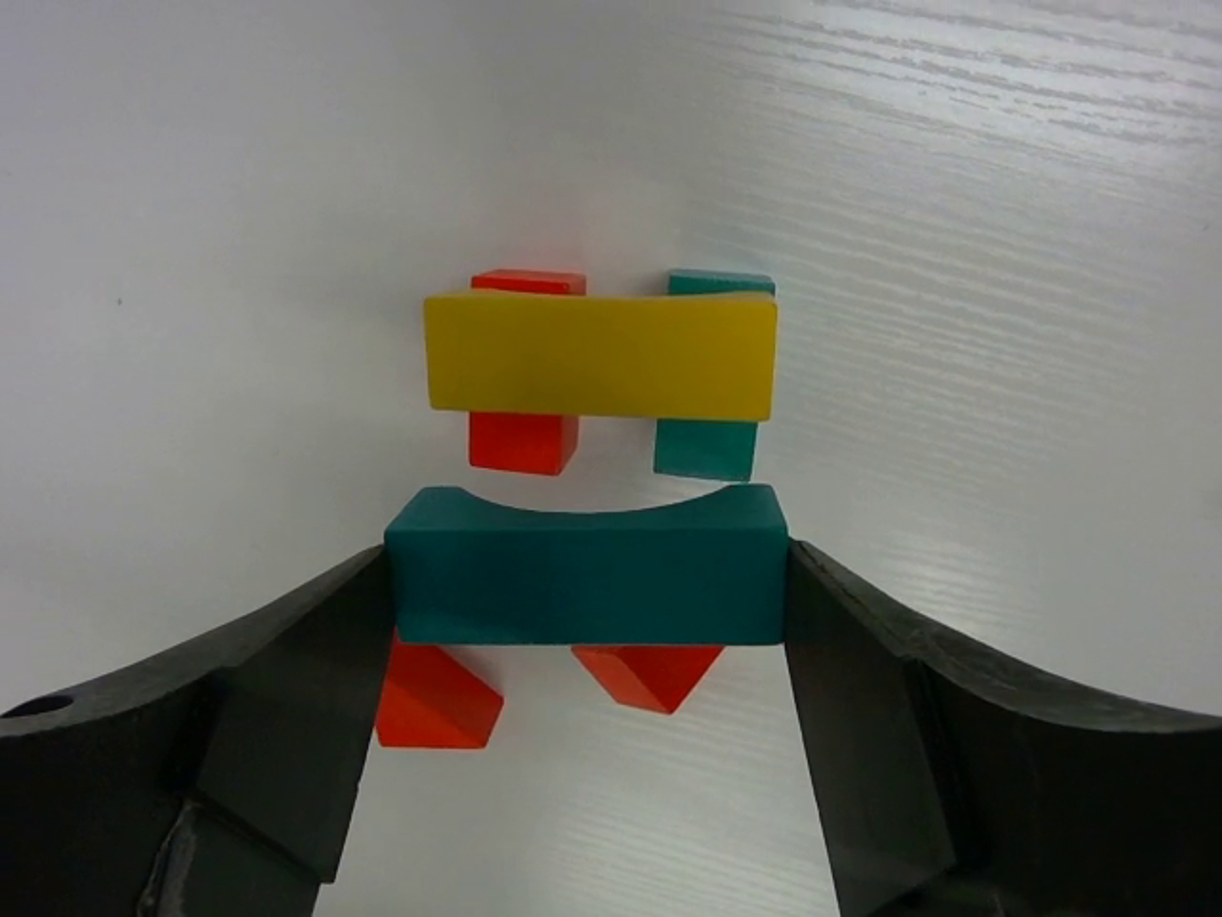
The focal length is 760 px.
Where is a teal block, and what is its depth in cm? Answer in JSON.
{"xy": [690, 572], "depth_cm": 14.3}
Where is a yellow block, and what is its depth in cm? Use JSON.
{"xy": [684, 358], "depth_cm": 15.9}
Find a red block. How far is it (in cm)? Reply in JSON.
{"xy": [434, 705], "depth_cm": 22.9}
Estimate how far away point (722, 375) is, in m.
0.159
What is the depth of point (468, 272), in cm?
20.8
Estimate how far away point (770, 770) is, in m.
0.250
